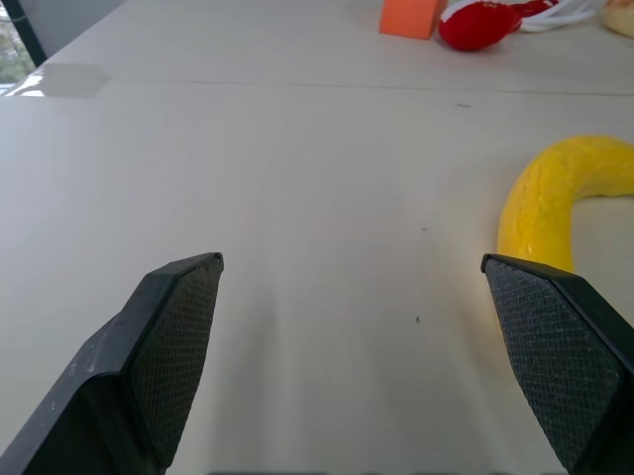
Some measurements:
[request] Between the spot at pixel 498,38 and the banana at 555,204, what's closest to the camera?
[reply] banana at 555,204
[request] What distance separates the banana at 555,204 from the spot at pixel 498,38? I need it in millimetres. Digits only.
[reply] 240
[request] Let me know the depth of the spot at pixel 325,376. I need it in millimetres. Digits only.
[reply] 125
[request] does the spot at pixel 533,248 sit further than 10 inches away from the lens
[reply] Nope
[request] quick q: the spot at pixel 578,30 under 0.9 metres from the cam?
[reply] Yep
